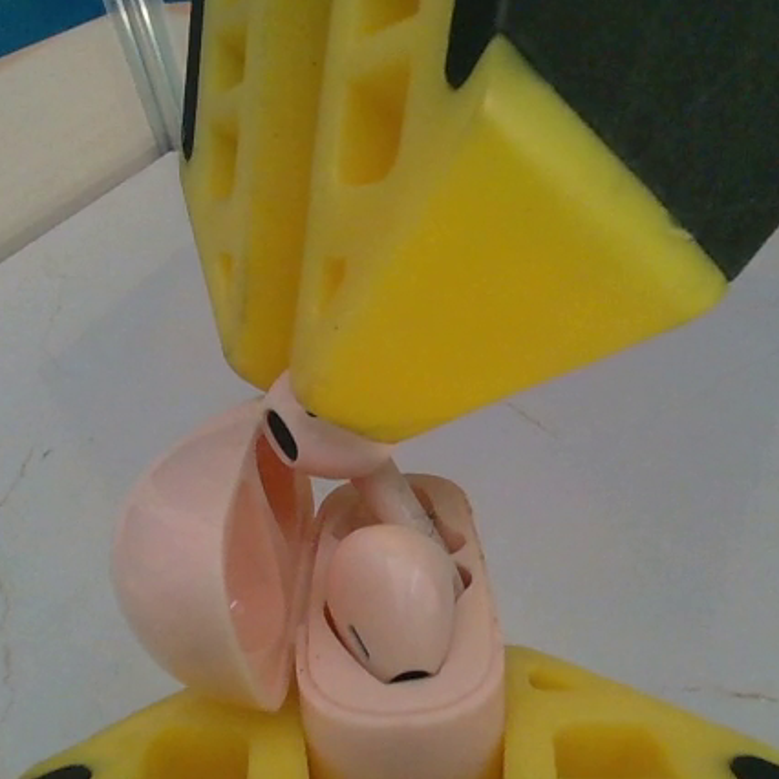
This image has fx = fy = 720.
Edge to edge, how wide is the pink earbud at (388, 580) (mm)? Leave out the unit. 13
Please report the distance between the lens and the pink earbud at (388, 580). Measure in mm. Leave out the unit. 69
